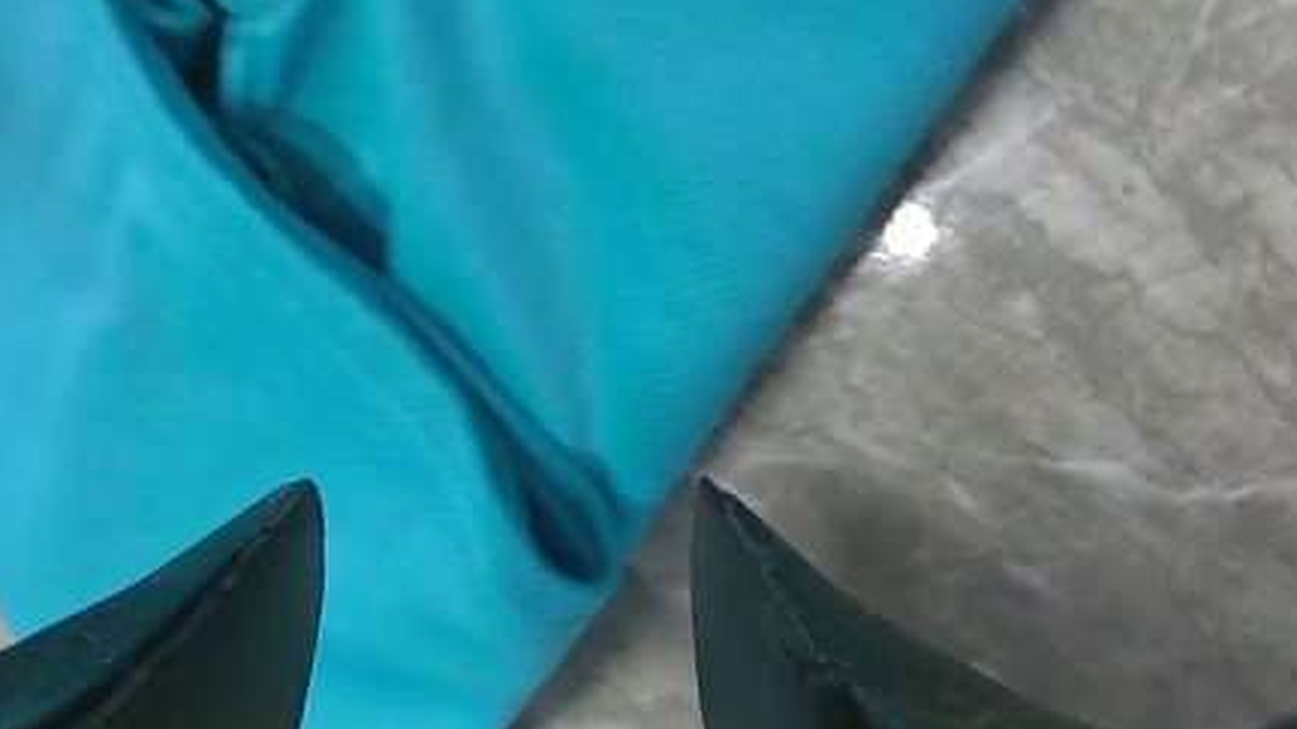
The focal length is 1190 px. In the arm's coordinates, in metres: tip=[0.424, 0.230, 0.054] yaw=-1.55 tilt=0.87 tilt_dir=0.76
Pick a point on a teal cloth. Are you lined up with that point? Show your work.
Teal cloth: at (395, 58)
Where the gripper would land if lowered vertically: (627, 457)
Offset right in the image ≈ -0.034 m
Offset up in the image ≈ 0.055 m
Image right, in the arm's axes = (cos(yaw), sin(yaw)) = (cos(-1.55), sin(-1.55)) = (0.021, -1.000)
Image up, in the arm's axes = (-sin(yaw), cos(yaw)) = (1.000, 0.021)
Move = offset right * image right + offset up * image up = -0.034 * (0.021, -1.000) + 0.055 * (1.000, 0.021) = (0.054, 0.035) m
New position = tip + move = (0.424, 0.230) + (0.054, 0.035) = (0.478, 0.265) m
Length of the move = sqrt(0.054^2 + 0.035^2) = 0.064 m
Lined up (within 0.02 m)? 0.064 >= 0.02, so no
